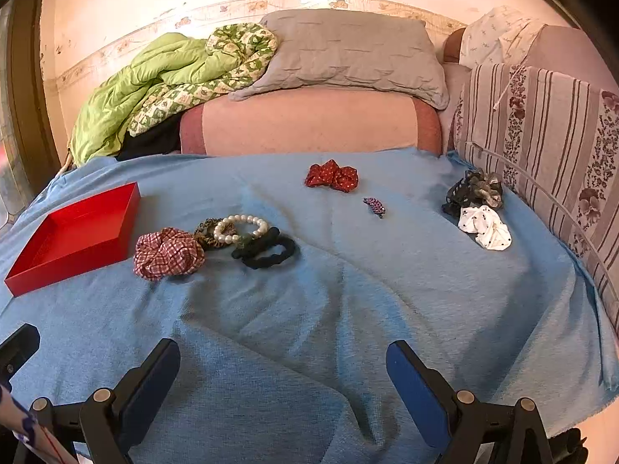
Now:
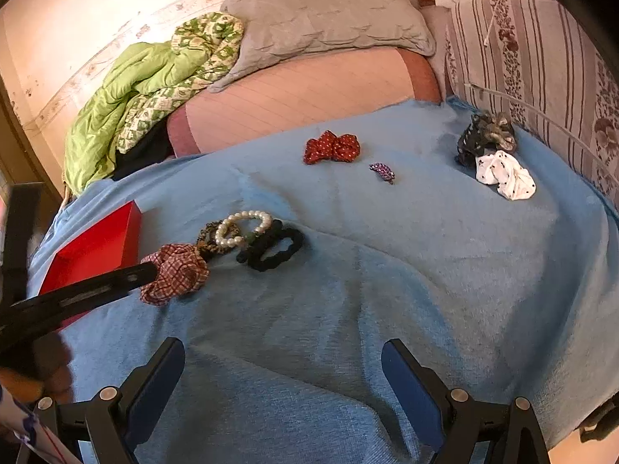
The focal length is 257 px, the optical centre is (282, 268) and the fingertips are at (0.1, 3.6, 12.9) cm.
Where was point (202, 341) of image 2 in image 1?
[191, 318]
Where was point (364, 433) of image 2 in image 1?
[333, 419]
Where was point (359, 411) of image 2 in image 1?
[331, 397]
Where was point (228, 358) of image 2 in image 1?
[215, 335]
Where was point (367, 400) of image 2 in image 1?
[339, 389]
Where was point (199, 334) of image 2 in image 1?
[189, 312]
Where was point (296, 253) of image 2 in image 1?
[287, 259]
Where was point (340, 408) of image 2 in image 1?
[313, 392]
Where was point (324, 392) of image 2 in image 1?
[300, 376]
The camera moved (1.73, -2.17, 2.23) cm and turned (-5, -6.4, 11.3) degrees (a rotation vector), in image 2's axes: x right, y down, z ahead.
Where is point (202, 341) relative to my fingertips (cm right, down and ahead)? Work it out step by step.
Same point in image 1: (191, 318)
Lens distortion: small
With the camera's turn undone = (191, 318) rotated by (5, 6.4, -11.3) degrees = (232, 307)
Parallax in y = 307 − 341 = -34 px
Pixels from centre = 307 − 268 = 39 px
Depth = (focal length × move down − pixels from centre × move ahead) / parallax = (257 × (-2.17) − 39 × 2.23) / (-34) = (-557.69 − 86.97) / (-34) = -644.66 / (-34) = 19.0 cm
Right of the camera ≈ -6.3 cm
Down from the camera ≈ 5.8 cm
Offset = (right, down, depth) − fingertips = (-6.3, 5.8, 19.0) − (0.1, 3.6, 12.9) = (-6.4, 2.2, 6.1) cm
Between the fingers? no
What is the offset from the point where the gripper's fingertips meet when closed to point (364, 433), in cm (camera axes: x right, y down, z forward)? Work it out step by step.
Same point in image 1: (333, 419)
Lens distortion: too large to triangulate
Estimated depth ≈ 12.1 cm
Right of the camera ≈ 4.8 cm
Down from the camera ≈ 9.6 cm
Offset = (right, down, depth) − fingertips = (4.8, 9.6, 12.1) − (0.1, 3.6, 12.9) = (4.7, 6.0, -0.8) cm
Between the fingers? no
